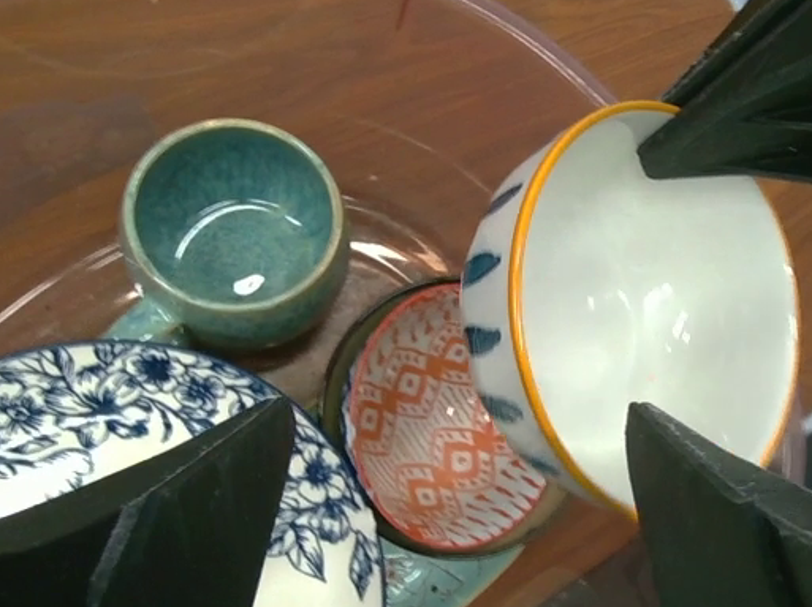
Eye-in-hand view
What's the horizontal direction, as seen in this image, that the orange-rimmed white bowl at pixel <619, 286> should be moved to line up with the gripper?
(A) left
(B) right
A
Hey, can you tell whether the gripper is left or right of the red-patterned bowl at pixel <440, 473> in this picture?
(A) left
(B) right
B
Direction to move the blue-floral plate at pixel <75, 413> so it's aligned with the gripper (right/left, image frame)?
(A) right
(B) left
A
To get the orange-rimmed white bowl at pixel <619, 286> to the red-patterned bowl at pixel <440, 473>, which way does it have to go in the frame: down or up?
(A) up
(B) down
B
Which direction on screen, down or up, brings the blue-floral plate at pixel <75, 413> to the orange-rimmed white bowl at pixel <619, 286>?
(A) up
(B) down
A
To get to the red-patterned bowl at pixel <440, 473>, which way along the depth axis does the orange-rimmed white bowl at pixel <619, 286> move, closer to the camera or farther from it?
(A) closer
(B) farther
B
